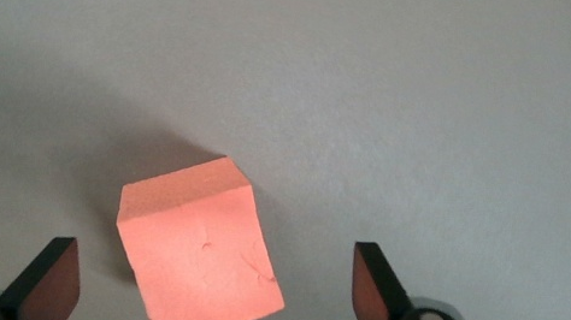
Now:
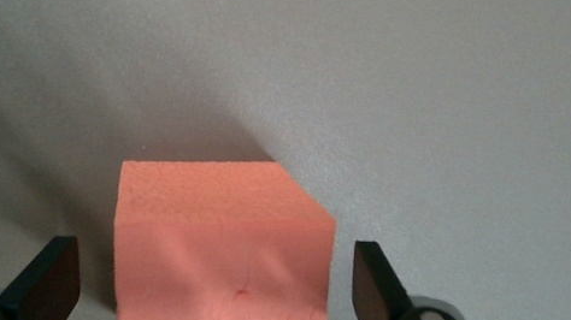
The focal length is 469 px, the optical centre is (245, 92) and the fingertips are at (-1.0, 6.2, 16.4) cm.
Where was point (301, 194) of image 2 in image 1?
[236, 173]
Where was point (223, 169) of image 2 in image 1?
[189, 172]
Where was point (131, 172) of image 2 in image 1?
[128, 191]
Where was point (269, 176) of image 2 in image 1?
[219, 168]
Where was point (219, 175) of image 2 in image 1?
[186, 176]
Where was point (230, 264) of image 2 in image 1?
[194, 229]
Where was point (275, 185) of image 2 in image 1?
[221, 173]
